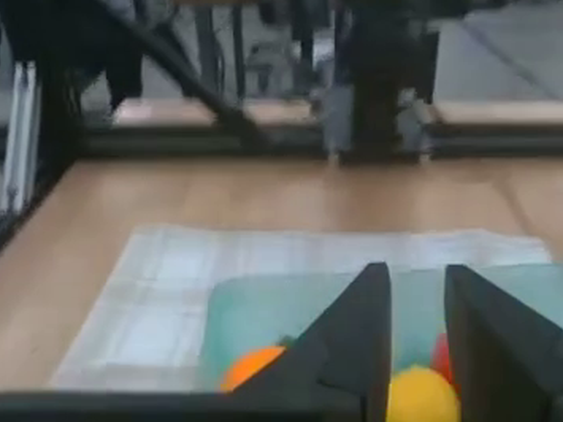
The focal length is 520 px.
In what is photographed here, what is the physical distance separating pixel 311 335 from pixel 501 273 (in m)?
0.275

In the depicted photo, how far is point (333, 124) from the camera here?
621 millimetres

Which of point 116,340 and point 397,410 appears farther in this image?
point 116,340

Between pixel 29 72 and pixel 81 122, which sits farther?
pixel 81 122

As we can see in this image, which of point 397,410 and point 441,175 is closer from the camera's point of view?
point 397,410

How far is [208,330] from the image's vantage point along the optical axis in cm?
29.6

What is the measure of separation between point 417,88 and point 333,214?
18.8cm

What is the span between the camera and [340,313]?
81mm

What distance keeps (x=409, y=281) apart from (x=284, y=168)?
288 millimetres

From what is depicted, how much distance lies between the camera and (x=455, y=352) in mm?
90

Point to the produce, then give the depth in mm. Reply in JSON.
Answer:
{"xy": [422, 405], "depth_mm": 267}

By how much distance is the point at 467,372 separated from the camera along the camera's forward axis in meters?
0.083

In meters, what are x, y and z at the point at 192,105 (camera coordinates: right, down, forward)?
(-0.113, -0.139, 0.697)

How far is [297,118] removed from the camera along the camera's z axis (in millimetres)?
649

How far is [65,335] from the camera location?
38.0 cm

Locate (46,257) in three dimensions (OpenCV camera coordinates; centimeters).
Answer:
(-19.2, 3.9, 45.9)

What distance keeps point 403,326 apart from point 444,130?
0.354 m

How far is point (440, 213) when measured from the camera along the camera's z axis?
0.494m
